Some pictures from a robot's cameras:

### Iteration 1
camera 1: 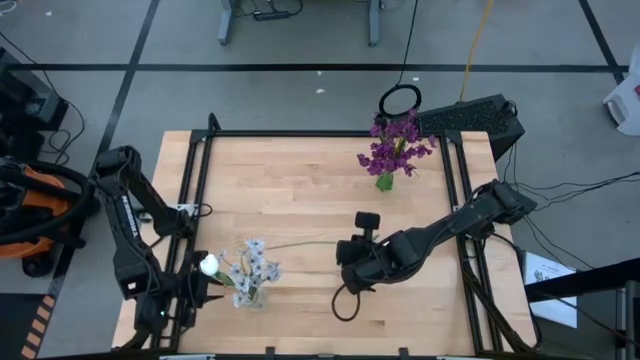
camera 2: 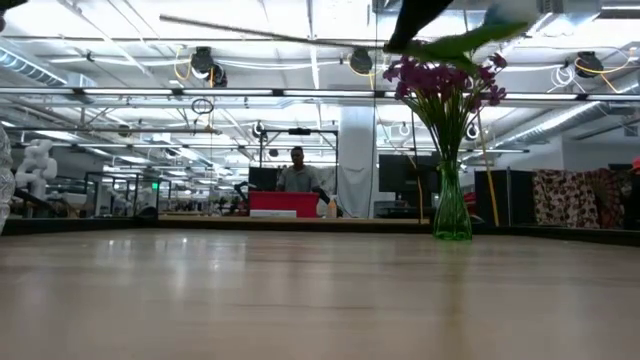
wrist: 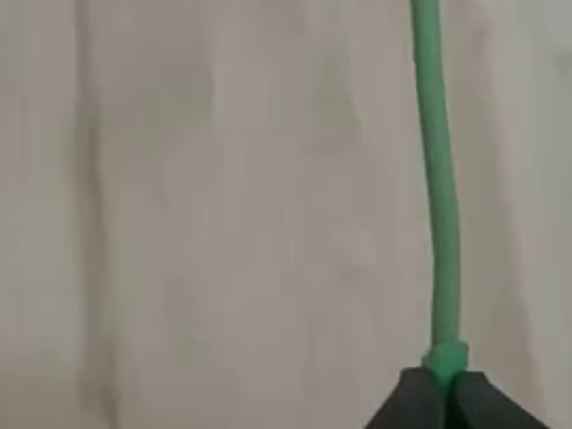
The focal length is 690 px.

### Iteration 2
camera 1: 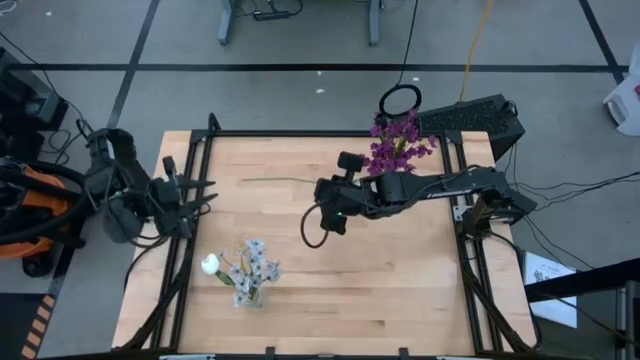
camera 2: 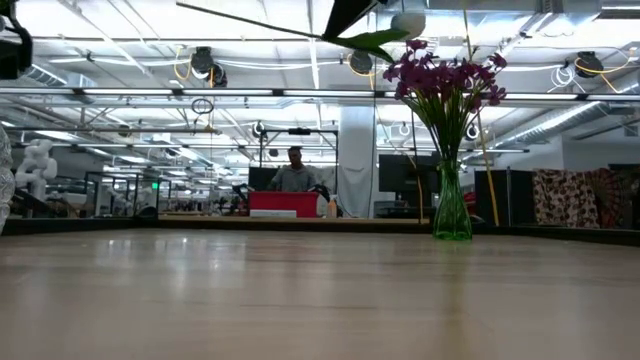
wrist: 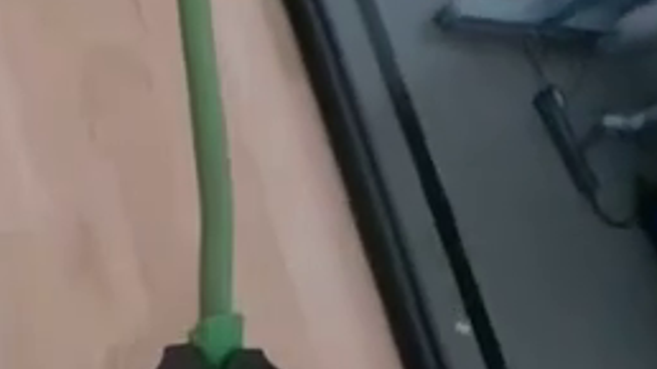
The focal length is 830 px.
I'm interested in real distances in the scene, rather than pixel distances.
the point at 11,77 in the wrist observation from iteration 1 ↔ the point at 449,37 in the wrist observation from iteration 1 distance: 19.9 cm.
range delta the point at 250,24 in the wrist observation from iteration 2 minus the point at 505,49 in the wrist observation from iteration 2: -184.1 cm.
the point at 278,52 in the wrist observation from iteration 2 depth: 54.3 cm.
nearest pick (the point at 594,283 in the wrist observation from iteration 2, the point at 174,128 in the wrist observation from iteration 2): The point at 174,128 in the wrist observation from iteration 2.
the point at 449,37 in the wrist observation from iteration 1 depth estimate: 34.8 cm.
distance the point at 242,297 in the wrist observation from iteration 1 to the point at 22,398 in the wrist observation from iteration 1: 8.8 cm.
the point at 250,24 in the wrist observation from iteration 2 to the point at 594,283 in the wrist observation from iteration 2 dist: 188.5 cm.
